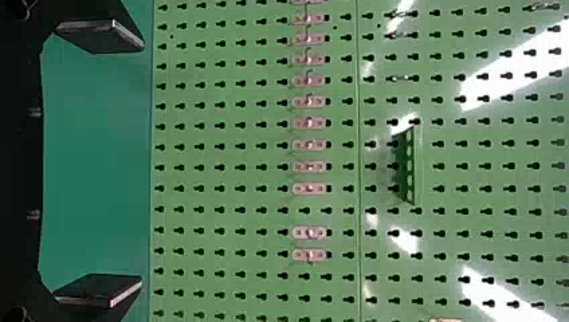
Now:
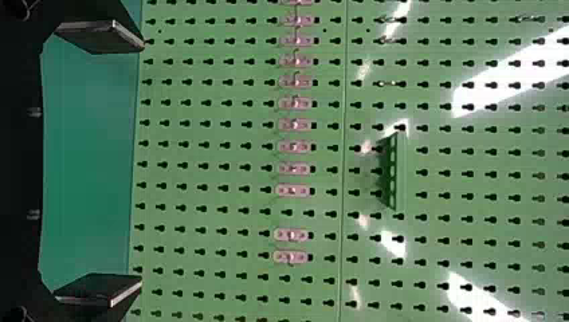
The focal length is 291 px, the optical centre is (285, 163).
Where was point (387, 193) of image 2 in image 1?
[404, 188]
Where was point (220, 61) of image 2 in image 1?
[232, 62]
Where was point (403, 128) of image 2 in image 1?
[418, 122]
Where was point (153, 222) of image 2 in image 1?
[172, 224]
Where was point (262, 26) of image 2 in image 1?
[272, 26]
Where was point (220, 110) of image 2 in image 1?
[234, 112]
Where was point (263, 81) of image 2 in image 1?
[276, 80]
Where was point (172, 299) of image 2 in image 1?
[193, 300]
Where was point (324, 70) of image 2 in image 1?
[336, 67]
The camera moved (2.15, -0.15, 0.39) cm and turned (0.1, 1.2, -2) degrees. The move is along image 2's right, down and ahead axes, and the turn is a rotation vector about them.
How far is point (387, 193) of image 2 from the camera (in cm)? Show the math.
Match in image 1: (404, 188)
Lens distortion: small
Without the rotation = (404, 188) rotated by (-0.1, -1.2, 2) degrees = (396, 192)
Parallax in x = 396 - 387 = 9 px, too small to triangulate
Depth by eye ≈ 62.9 cm
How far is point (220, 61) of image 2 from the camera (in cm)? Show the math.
Match in image 1: (232, 62)
Lens distortion: small
Without the rotation = (232, 62) rotated by (-0.1, -1.2, 2) degrees = (229, 60)
Parallax in x = 229 - 220 = 9 px, too small to triangulate
Depth by eye ≈ 68.9 cm
